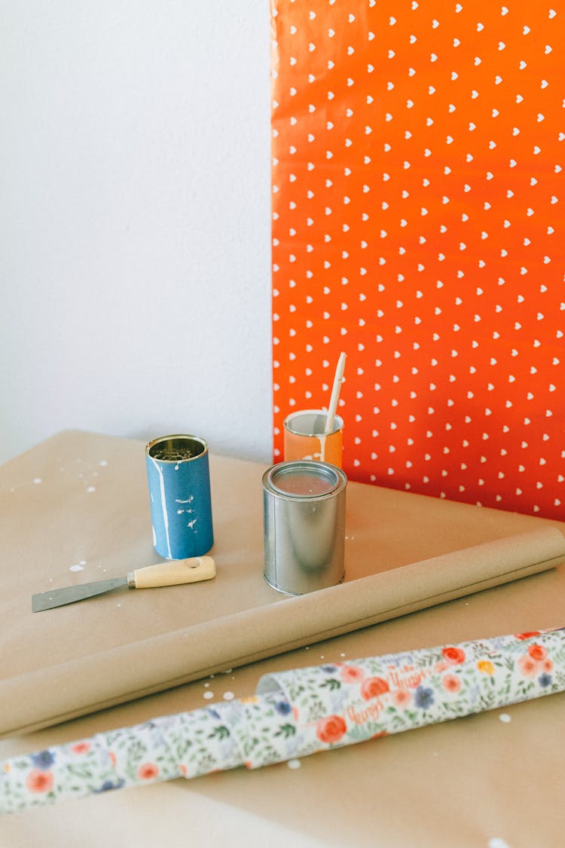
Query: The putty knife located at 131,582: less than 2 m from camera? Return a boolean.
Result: true
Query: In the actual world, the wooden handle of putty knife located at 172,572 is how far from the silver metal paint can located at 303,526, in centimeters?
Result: About 16.3 cm.
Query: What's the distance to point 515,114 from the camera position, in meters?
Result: It's about 1.184 m away.
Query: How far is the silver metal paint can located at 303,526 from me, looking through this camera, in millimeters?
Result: Roughly 1086 mm from the viewpoint.
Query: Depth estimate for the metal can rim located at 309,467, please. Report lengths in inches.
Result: Roughly 44.8 in from the viewpoint.
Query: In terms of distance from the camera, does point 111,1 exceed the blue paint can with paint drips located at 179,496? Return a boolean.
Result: true
